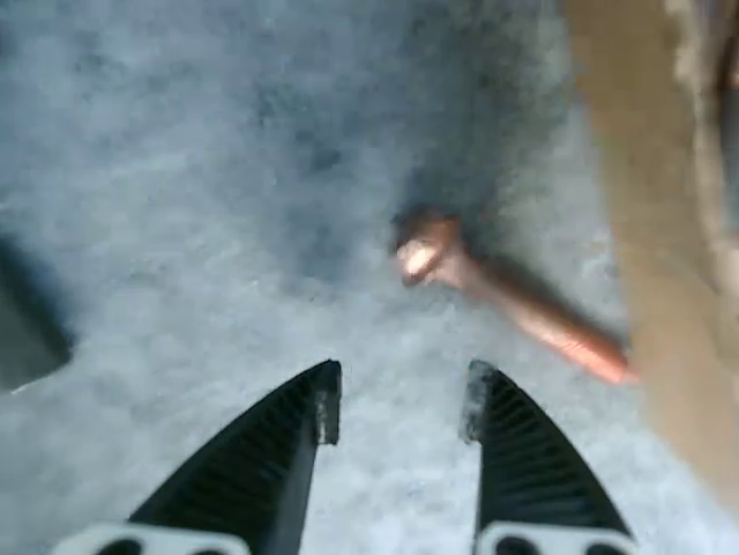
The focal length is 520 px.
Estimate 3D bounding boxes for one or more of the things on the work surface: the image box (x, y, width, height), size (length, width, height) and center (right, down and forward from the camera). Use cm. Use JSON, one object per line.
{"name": "copper bolt", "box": [396, 212, 240, 172], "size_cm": [7.7, 1.7, 1.6], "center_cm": [4.1, 0.7, 13.2]}

